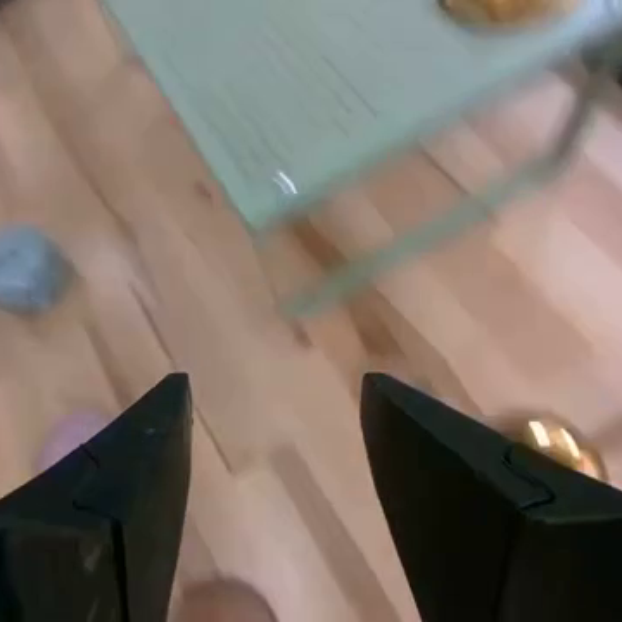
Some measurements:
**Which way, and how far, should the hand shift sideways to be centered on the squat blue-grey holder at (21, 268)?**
Left 16.1 cm.

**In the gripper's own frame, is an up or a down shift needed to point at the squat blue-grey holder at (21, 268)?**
Down.

